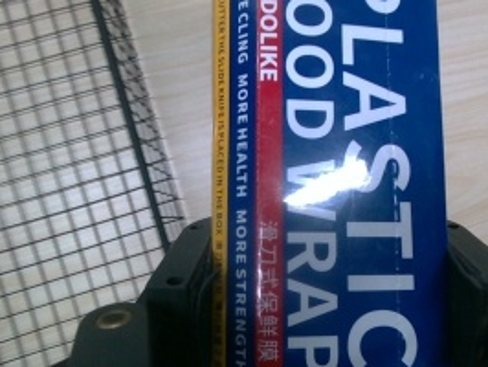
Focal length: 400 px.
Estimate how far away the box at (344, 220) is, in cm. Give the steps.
Actual size ≈ 4.9 cm
Endpoints: (213, 220), (444, 220)
Apparent size = 444 - 213 = 231 px
Depth = focal length × actual size / apparent size = 400 × 4.9 / 231 = 8.5 cm
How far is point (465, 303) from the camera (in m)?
0.08
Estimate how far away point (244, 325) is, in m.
0.08
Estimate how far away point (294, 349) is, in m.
0.08
